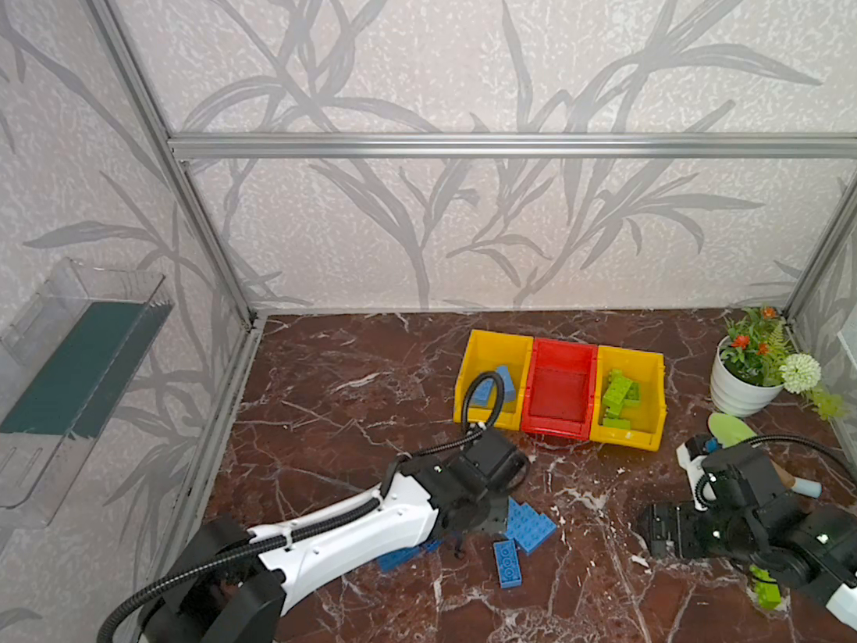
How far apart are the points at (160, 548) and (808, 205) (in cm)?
130.0
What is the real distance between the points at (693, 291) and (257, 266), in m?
0.923
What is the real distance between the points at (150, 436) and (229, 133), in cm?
51.7
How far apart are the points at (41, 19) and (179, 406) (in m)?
0.599
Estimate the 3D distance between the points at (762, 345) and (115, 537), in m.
1.067
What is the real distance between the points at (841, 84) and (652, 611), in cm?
86.5
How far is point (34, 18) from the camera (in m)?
0.712
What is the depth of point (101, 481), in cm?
84.0
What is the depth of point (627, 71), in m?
0.895
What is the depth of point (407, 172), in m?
1.021
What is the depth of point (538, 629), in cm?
83.1
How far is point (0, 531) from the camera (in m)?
0.661
